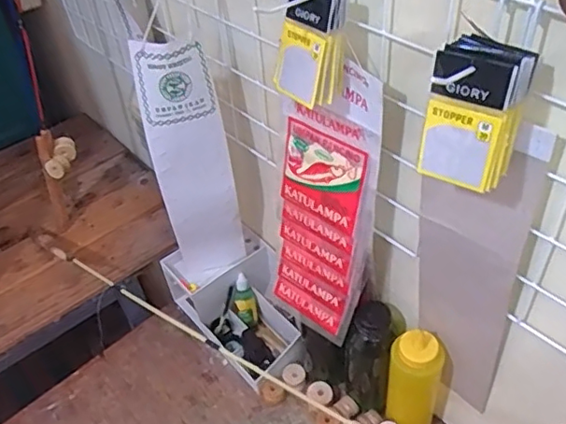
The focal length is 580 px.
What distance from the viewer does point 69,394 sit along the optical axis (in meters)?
0.847

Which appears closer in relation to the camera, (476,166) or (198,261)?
(476,166)

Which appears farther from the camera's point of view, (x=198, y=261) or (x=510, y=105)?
(x=198, y=261)

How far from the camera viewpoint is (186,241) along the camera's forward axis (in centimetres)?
84.3

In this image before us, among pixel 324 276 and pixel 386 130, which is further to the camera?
pixel 324 276

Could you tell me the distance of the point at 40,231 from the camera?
3.133 ft

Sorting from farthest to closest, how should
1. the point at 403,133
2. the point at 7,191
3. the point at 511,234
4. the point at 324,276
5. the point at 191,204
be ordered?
the point at 7,191
the point at 191,204
the point at 324,276
the point at 403,133
the point at 511,234

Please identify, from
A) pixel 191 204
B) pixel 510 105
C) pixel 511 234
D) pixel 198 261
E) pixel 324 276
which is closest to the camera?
pixel 510 105

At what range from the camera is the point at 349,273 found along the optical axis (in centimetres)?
64.3

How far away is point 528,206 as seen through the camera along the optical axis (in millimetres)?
461

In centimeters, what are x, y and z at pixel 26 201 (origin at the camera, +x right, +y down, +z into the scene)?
(-45.5, -1.9, 102.9)

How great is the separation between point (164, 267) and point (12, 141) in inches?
19.06

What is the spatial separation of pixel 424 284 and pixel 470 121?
27.8cm

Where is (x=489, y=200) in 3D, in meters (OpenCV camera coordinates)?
(0.168, -0.009, 0.478)

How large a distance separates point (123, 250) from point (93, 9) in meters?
0.382

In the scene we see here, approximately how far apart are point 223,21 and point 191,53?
67 millimetres

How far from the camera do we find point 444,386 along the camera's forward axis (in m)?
0.683

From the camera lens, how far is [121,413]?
2.699 ft

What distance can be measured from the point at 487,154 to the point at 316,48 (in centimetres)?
17.2

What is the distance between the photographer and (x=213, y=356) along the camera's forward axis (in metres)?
0.877

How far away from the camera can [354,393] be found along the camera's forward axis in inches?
31.26

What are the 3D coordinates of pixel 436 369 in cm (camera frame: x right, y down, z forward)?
(17.2, 17.6, 65.6)

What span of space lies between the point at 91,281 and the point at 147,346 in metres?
0.133
